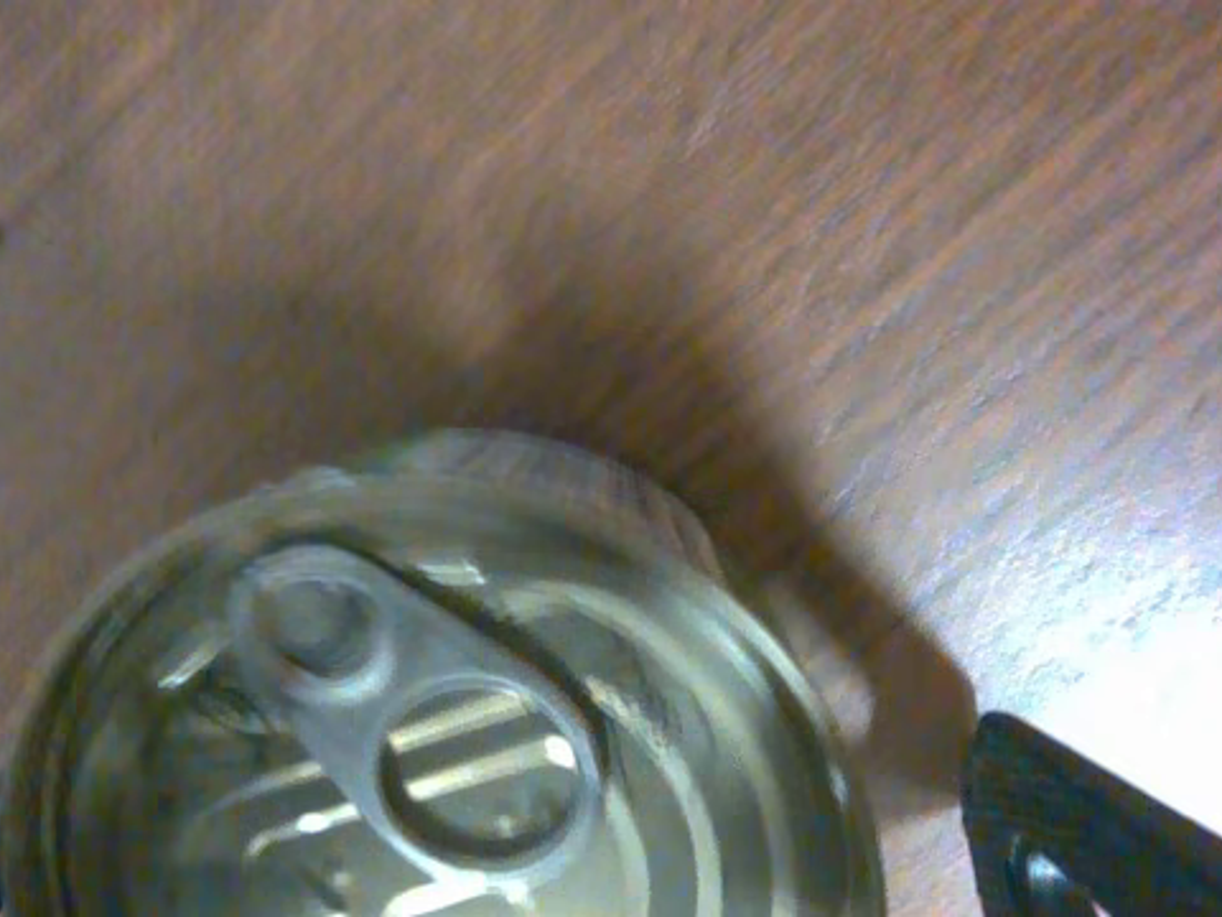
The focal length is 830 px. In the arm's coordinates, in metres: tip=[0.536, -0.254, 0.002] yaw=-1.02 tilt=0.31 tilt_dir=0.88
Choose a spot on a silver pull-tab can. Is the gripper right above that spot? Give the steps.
Silver pull-tab can: at (421, 696)
Spot straight below the gripper: (556, 758)
Offset right in the image ≈ -0.010 m
Offset up in the image ≈ 0.016 m
Image right, in the arm's axes = (cos(yaw), sin(yaw)) = (cos(-1.02), sin(-1.02)) = (0.523, -0.852)
Image up, in the arm's axes = (-sin(yaw), cos(yaw)) = (0.852, 0.523)
Move = offset right · image right + offset up · image up = -0.010 · (0.523, -0.852) + 0.016 · (0.852, 0.523) = (0.008, 0.017) m
Target = tip + move = (0.536, -0.254) + (0.008, 0.017) = (0.544, -0.237) m
Distance to move = √(0.008² + 0.017²) = 0.019 m
Lined up (within 0.02 m)? 0.019 < 0.02, so yes
